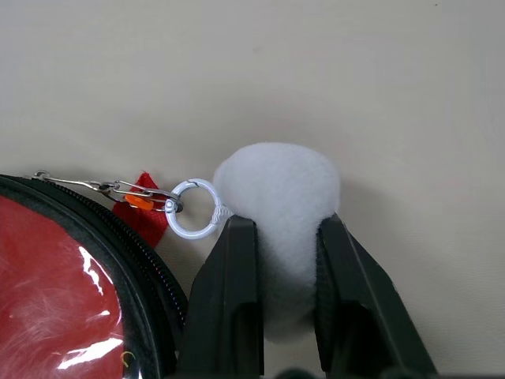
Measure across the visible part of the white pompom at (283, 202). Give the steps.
Real size ≈ 4.1 cm
Edge pixels: (263, 143), (314, 292)
Size in the image = sqrt((314 - 263)^2 + (292 - 143)^2) = 157 px
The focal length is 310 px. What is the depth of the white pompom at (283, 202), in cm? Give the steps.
Distance from the camera = focal length * real size / size in the image = 310 * 4.1 / 157 = 8.1 cm
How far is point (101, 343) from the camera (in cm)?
11.1
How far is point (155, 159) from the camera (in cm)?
14.1
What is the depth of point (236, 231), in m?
0.071
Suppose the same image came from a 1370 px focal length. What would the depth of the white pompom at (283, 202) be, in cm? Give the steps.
Distance from the camera = focal length * real size / size in the image = 1370 * 4.1 / 157 = 35.8 cm
